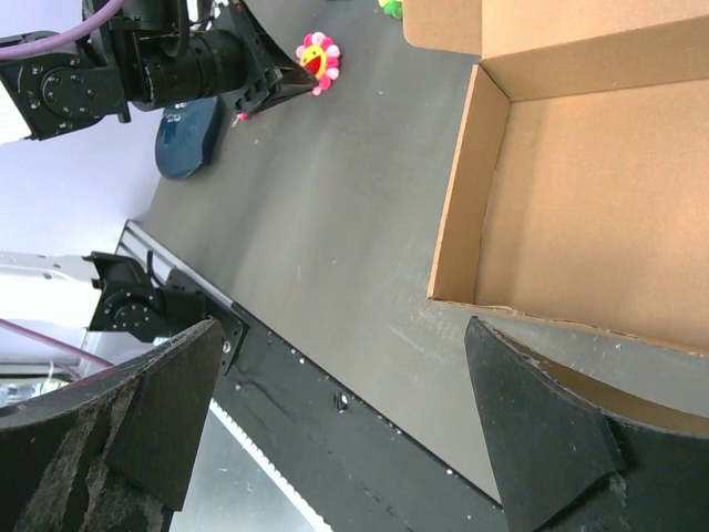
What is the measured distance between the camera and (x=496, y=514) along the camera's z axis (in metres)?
0.315

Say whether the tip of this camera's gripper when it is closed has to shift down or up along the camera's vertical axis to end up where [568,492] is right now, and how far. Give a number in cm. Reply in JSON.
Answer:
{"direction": "down", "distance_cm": 2.2}

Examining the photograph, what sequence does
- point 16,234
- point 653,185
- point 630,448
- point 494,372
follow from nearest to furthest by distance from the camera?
point 630,448 → point 494,372 → point 653,185 → point 16,234

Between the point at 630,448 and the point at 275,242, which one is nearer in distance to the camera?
the point at 630,448

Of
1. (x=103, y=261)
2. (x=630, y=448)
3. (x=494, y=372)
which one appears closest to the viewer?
(x=630, y=448)

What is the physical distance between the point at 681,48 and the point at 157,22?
1.202 feet

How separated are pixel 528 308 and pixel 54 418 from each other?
0.314 meters

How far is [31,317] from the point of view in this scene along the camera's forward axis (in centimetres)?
42.3

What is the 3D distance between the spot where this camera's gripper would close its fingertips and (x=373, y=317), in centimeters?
26.6

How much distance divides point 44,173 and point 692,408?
0.817m

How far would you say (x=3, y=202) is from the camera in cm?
63.4

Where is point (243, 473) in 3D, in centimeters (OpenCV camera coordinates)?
(-12.3, 22.6, 47.8)

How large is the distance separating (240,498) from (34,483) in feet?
1.559

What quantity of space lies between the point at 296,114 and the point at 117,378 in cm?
49.2

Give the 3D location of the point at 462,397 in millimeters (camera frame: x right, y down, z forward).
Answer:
(87, 102, 348)

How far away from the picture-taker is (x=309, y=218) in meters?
0.489

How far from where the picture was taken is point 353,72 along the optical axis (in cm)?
48.6

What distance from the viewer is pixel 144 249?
2.338 ft

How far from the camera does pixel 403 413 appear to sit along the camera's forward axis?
37.7 cm

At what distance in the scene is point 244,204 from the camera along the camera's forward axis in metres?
0.570

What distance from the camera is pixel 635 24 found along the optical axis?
257 mm

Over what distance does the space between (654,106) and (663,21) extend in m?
0.065

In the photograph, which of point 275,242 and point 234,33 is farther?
point 275,242

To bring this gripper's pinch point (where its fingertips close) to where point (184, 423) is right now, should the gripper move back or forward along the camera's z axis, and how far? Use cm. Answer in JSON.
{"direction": "back", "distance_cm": 3.4}

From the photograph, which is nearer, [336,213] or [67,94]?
[67,94]

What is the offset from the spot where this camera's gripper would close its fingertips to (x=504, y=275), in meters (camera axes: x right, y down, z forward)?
(0.122, -0.016, 0.192)

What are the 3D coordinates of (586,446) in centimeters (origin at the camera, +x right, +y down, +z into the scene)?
(4.0, 3.1, 7.5)
